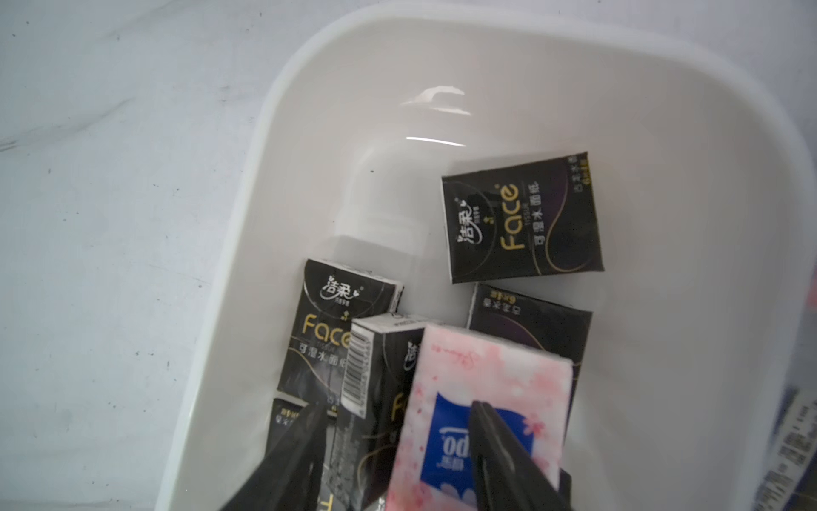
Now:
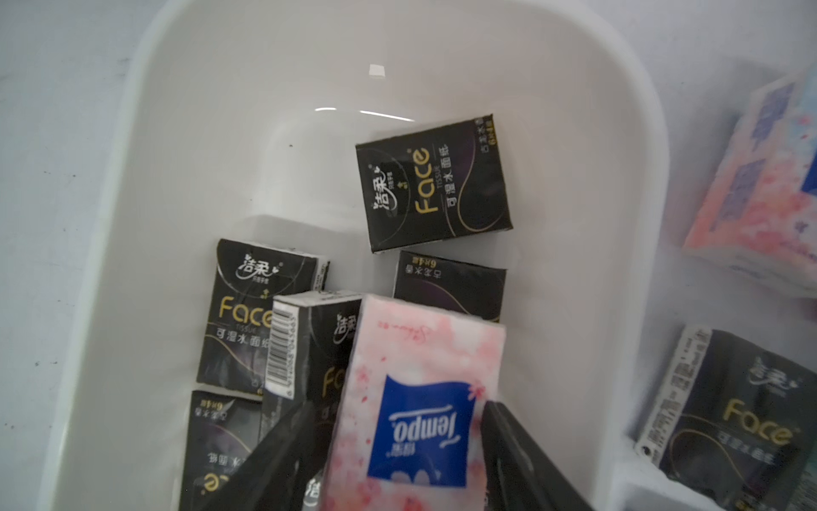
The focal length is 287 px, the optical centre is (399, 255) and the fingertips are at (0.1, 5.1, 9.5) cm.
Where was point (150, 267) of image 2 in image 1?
[254, 284]
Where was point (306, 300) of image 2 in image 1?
[381, 326]
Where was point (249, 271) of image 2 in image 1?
[332, 292]
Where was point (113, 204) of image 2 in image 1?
[237, 229]
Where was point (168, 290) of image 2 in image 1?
[263, 305]
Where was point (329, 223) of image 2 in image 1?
[406, 247]
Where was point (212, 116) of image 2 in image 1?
[314, 147]
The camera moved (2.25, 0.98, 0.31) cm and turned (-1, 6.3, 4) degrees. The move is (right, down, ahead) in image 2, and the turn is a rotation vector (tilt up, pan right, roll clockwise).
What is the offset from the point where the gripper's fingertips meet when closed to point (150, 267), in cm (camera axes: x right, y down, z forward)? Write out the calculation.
Match in image 1: (254, 284)
Lens distortion: small
Without the rotation = (254, 284) rotated by (1, -6.3, -4) degrees = (215, 292)
Shift in x = 215 - 150 = 65 px
Pixels from centre = 215 - 399 = -184 px
Depth = (focal length · move right - pixels from centre · move ahead) / shift = (287 · 2.25 - (-184) · 0.31) / 65 = (645.75 - (-57.04)) / 65 = 702.79 / 65 = 10.8 cm
Right of the camera = (x - centre x) · depth / focal length = (150 - 399) · 10.8 / 287 = -9.4 cm
Down from the camera = (y - centre y) · depth / focal length = (267 - 255) · 10.8 / 287 = 0.5 cm
Offset = (right, down, depth) - fingertips = (-9.4, 0.5, 10.8) - (0.1, 5.1, 9.5) = (-9.5, -4.6, 1.3) cm
Would the fingertips close on that exact spot? no
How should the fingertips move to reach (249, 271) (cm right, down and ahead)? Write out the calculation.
Match in image 1: (332, 292)
Lens distortion: small
Without the rotation = (332, 292) rotated by (1, -6.3, -4) degrees = (301, 294)
Shift in x = 301 - 249 = 52 px
Pixels from centre = 301 - 399 = -98 px
Depth = (focal length · move right - pixels from centre · move ahead) / shift = (287 · 2.25 - (-98) · 0.31) / 52 = (645.75 - (-30.38)) / 52 = 676.13 / 52 = 13.0 cm
Right of the camera = (x - centre x) · depth / focal length = (249 - 399) · 13.0 / 287 = -6.8 cm
Down from the camera = (y - centre y) · depth / focal length = (271 - 255) · 13.0 / 287 = 0.7 cm
Offset = (right, down, depth) - fingertips = (-6.8, 0.7, 13.0) - (0.1, 5.1, 9.5) = (-6.9, -4.4, 3.5) cm
Would the fingertips close on that exact spot? no
